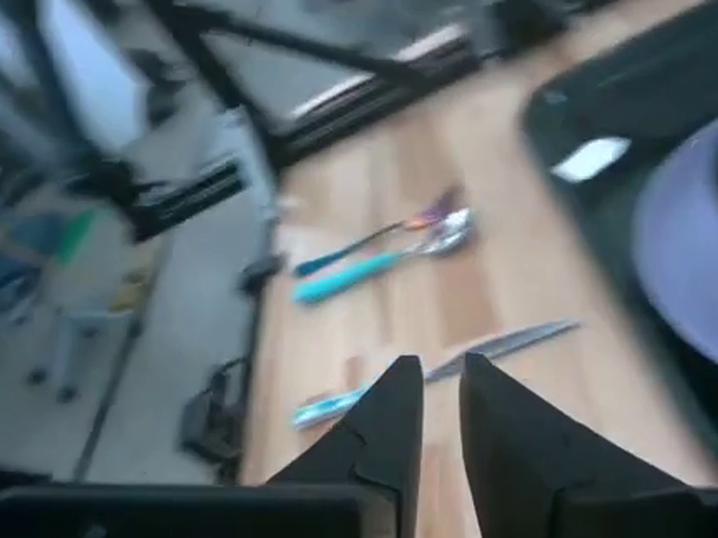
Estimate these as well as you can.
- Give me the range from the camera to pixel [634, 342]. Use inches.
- 13.2 in
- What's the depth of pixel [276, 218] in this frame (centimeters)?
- 69.2 cm
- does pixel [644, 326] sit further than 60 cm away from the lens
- No
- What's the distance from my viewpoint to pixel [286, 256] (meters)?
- 0.620 m
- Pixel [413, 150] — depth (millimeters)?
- 632 mm
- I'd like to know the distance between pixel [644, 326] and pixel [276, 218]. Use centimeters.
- 47.4 cm
